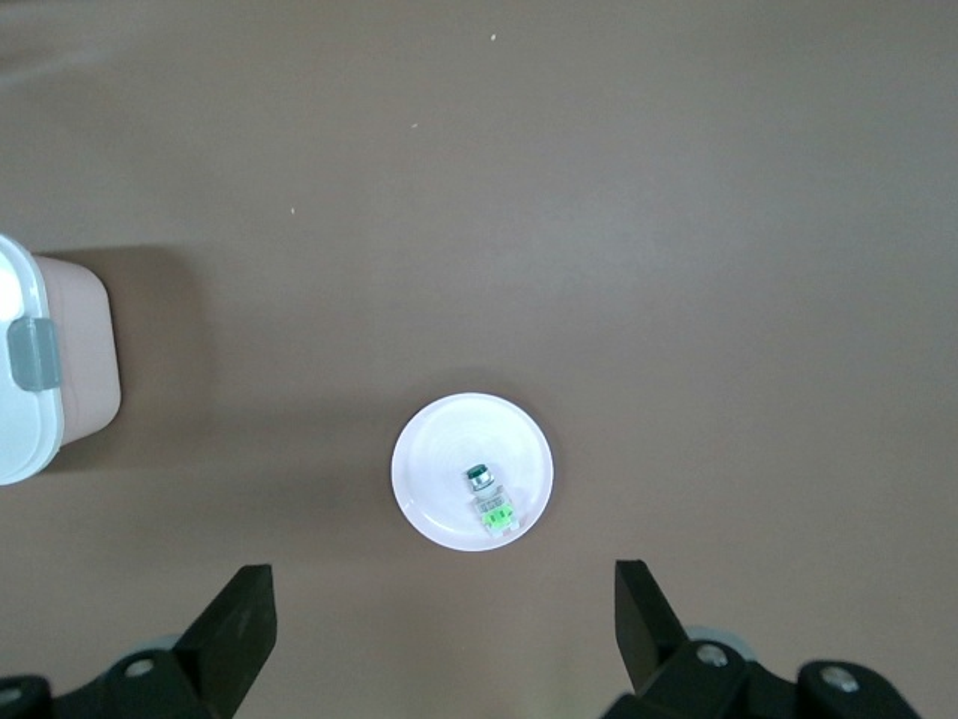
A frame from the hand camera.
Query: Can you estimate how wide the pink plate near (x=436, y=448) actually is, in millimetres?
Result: 186
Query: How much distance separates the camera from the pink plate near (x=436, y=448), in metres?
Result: 0.670
